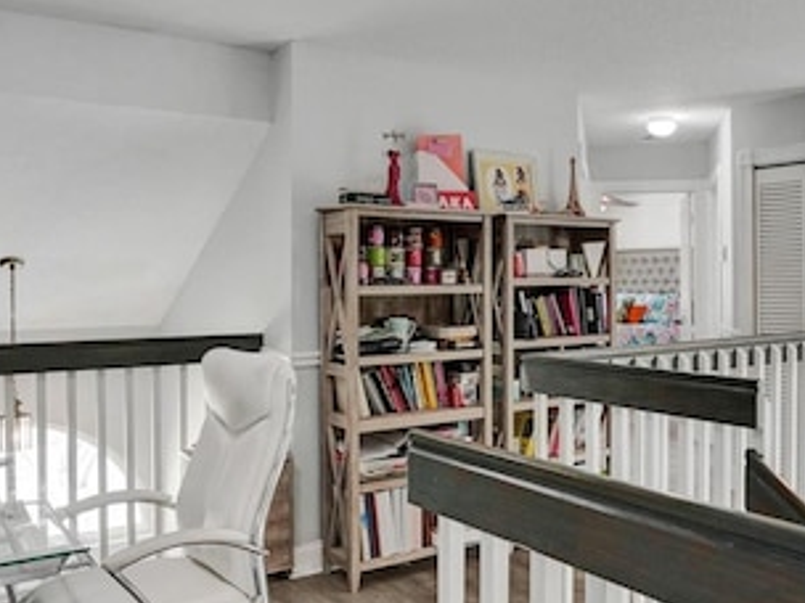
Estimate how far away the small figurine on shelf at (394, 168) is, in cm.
385.6
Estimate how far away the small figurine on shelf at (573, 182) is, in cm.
447.3
